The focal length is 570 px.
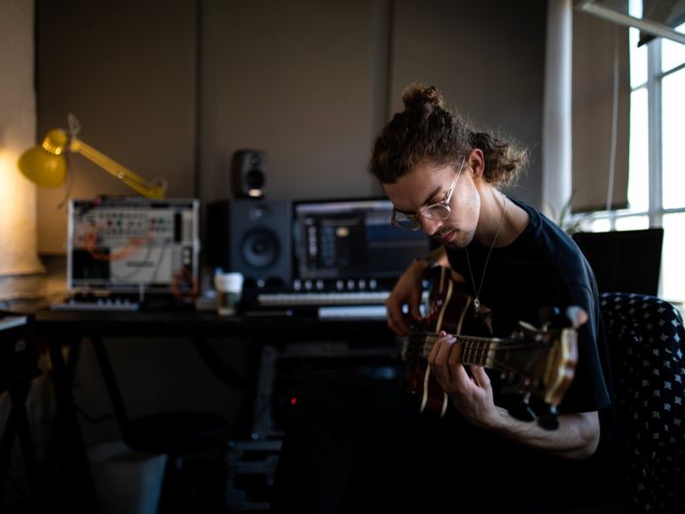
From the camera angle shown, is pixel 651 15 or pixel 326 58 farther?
pixel 326 58

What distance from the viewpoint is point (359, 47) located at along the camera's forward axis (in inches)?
112

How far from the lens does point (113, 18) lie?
2.79m

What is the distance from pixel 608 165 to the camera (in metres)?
2.31

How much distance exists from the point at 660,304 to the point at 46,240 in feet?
8.49

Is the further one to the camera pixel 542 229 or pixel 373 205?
pixel 373 205

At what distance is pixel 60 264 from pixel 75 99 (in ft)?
2.64

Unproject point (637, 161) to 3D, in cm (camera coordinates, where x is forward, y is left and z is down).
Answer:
(223, -113, -37)

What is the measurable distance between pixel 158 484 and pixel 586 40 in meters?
2.55

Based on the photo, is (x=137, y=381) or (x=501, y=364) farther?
(x=137, y=381)

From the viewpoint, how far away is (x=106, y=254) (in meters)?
2.42

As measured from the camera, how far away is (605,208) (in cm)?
232

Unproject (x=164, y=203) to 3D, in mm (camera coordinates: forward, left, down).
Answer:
(2463, 769, -229)

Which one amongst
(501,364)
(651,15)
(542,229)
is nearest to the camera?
(501,364)

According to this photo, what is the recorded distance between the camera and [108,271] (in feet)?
7.95

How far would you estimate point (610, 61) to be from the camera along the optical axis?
231 cm

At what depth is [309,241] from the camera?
101 inches

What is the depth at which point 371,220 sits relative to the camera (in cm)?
256

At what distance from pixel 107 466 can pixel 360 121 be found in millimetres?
1898

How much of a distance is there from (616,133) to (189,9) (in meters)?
2.04

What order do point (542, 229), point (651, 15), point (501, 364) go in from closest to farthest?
point (501, 364) → point (542, 229) → point (651, 15)

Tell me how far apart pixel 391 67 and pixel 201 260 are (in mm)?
1341

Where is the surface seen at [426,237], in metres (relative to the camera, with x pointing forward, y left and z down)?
(2.60, -0.38, -0.09)
